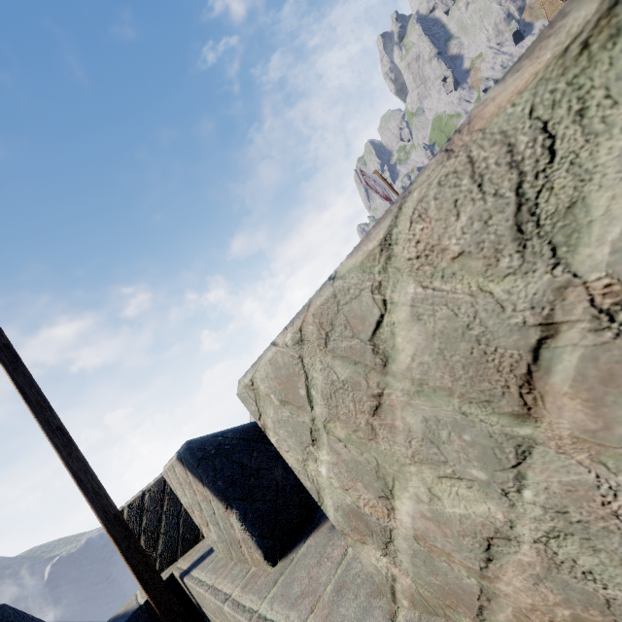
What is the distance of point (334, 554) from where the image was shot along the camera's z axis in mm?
1654

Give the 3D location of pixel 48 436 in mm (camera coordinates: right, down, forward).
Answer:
(-2873, 1375, 3398)

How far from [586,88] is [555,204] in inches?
4.9

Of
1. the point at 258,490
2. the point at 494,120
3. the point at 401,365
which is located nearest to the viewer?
the point at 494,120

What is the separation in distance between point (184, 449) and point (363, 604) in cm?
143

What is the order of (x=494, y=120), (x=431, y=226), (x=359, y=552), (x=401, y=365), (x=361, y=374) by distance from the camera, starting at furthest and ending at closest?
(x=359, y=552)
(x=361, y=374)
(x=401, y=365)
(x=431, y=226)
(x=494, y=120)

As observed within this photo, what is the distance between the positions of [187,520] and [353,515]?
399cm

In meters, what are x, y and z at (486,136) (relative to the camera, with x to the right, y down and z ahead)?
(0.24, -0.24, 0.42)

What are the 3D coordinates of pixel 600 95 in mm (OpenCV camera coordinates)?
(319, -238, 343)

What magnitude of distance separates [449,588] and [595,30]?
122 cm

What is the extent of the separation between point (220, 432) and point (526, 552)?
200 cm

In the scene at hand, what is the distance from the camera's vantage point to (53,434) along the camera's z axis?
3.43 meters

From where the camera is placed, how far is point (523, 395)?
1.73ft

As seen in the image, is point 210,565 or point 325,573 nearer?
point 325,573

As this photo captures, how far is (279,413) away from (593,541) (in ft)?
2.67

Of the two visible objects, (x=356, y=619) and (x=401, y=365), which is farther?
(x=356, y=619)

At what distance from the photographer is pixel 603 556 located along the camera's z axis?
0.56m

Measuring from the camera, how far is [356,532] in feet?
3.56

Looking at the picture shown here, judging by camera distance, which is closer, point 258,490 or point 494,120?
point 494,120

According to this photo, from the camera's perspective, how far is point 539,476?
1.87ft

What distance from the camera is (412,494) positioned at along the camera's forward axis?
32.1 inches

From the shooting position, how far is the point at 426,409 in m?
0.67

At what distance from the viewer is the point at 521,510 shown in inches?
24.6
